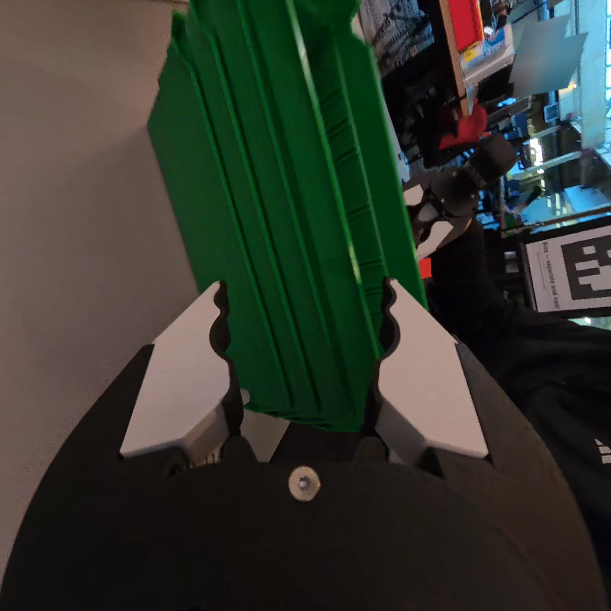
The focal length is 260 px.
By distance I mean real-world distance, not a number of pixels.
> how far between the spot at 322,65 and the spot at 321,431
Roughly 42.0 centimeters.
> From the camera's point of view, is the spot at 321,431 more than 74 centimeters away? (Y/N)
N
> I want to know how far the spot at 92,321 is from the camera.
Close to 19.4 centimeters.
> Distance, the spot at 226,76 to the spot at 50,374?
About 22.2 centimeters, straight-line.
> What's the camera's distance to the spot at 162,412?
Roughly 6.6 centimeters from the viewpoint.
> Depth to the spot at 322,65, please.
Approximately 20.4 centimeters.
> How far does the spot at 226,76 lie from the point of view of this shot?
That's 14.9 centimeters.
